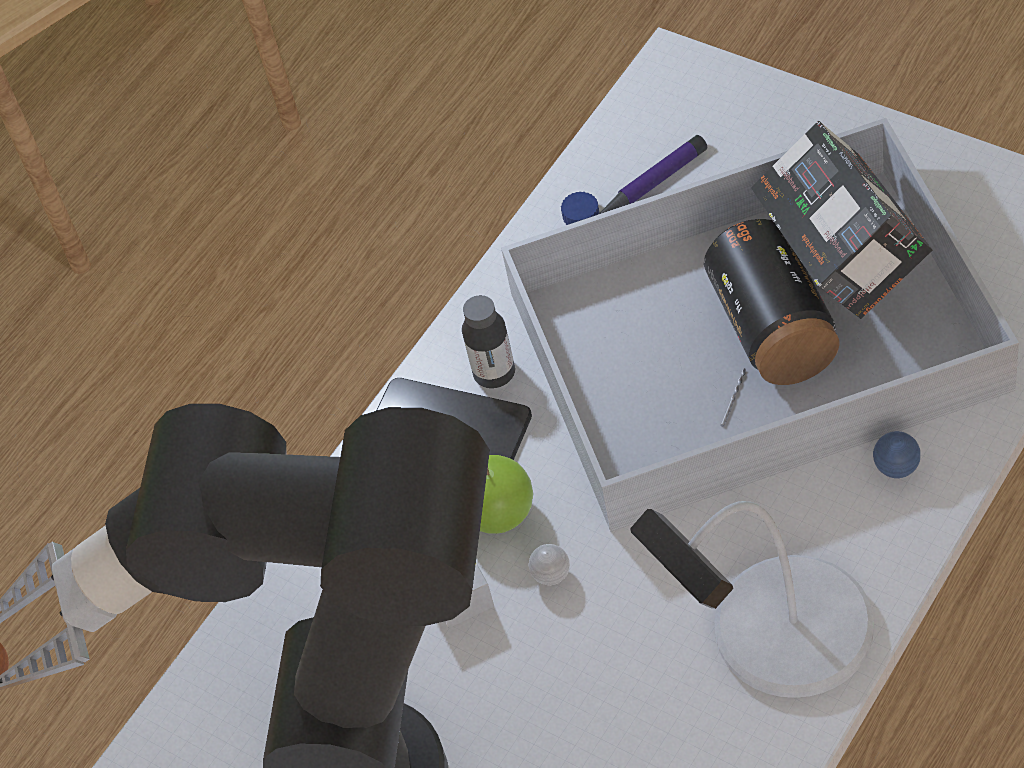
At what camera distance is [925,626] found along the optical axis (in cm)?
276.2

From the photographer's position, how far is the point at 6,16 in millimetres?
2939

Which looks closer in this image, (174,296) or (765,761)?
(765,761)

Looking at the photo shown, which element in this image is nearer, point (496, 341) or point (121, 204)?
point (496, 341)

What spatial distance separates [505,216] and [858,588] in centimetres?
133.6

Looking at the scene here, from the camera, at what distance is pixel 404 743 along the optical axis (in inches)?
76.15

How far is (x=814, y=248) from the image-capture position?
2112mm

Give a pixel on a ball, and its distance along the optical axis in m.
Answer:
(896,454), 2.052 m

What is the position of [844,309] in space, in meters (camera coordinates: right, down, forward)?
(0.320, -0.072, 2.200)

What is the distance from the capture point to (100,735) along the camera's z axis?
283.0 centimetres

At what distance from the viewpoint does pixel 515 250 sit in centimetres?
221.1

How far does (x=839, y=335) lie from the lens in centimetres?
218.3

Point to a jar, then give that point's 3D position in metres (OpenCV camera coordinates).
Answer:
(771, 302), at (0.240, -0.075, 2.110)

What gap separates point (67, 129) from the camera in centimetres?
345.3

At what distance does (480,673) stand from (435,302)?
3.923 ft

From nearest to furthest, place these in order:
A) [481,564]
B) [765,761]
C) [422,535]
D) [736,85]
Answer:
[422,535] → [765,761] → [481,564] → [736,85]

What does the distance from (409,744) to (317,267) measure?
1.37 metres

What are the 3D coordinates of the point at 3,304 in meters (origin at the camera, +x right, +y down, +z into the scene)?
(-0.727, -0.114, 3.265)

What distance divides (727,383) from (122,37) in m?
1.69
